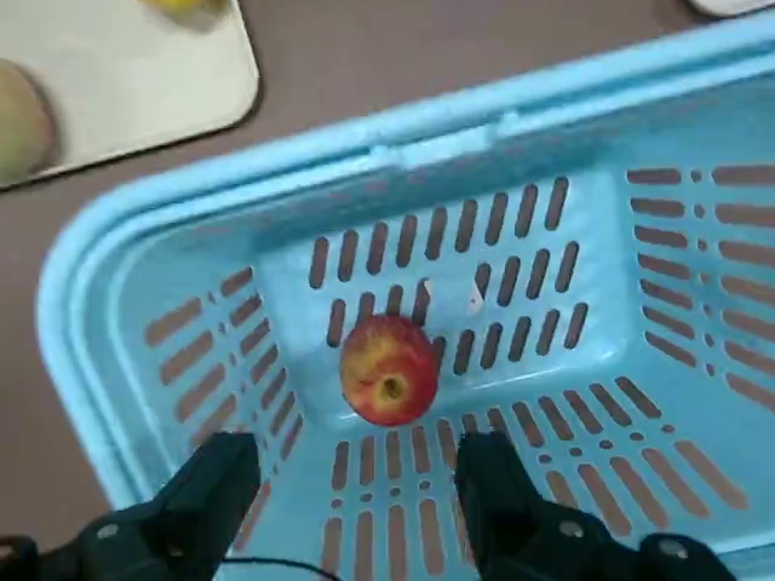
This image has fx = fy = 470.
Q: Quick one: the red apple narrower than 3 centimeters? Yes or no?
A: no
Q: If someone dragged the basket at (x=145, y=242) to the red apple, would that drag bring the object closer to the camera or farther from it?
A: farther
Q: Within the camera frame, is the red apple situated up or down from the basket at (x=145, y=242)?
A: down
